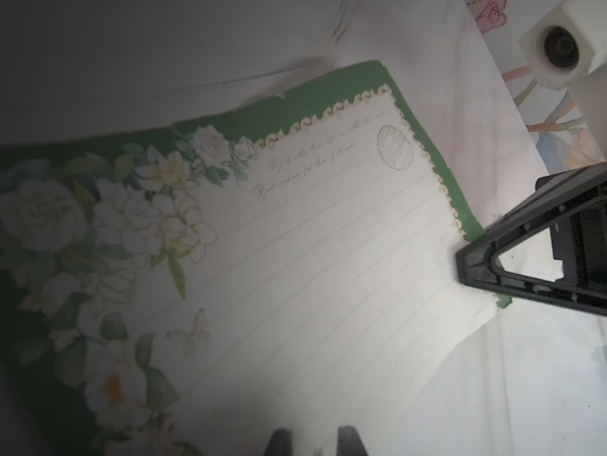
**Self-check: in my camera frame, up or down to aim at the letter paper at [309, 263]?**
Up.

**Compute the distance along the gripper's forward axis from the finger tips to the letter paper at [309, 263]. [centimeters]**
4.7 centimetres in the pointing direction.

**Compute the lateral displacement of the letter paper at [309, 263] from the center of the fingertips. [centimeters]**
0.3 centimetres to the left, roughly.

